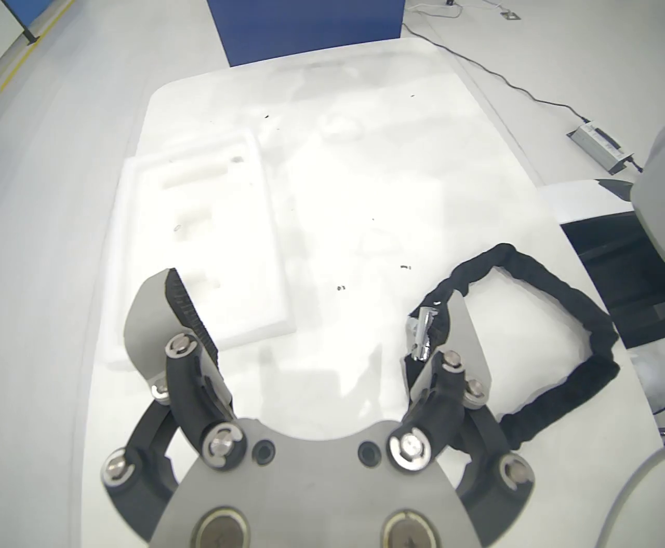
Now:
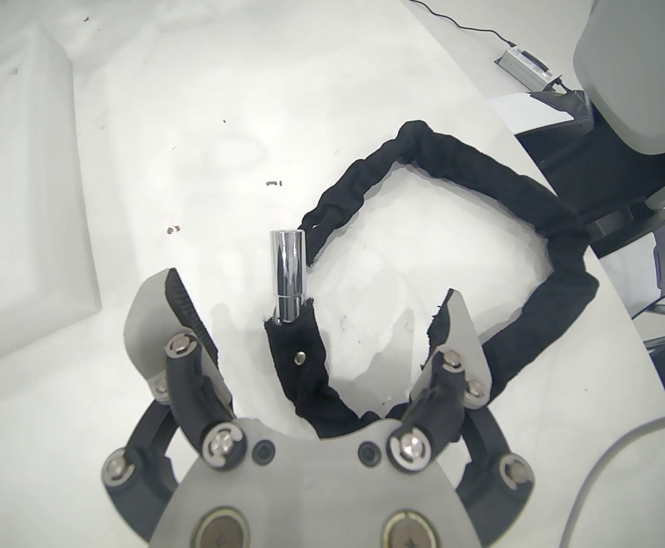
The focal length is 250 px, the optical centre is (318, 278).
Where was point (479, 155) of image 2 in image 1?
[548, 273]
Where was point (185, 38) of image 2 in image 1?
[342, 150]
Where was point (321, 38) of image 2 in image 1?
[438, 162]
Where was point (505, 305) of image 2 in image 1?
[556, 373]
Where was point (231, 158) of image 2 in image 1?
[378, 246]
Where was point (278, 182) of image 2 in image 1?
[408, 267]
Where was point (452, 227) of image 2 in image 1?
[525, 315]
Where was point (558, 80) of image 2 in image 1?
[629, 158]
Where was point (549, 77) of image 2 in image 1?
[621, 155]
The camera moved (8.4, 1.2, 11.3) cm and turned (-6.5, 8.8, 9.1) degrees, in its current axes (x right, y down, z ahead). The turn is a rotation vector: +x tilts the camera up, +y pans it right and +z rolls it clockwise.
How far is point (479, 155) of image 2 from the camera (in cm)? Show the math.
In image 1: (548, 273)
Lens distortion: too large to triangulate
Depth by eye ≈ 16.0 cm
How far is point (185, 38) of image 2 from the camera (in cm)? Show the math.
In image 1: (342, 150)
Lens distortion: too large to triangulate
Depth by eye ≈ 23.8 cm
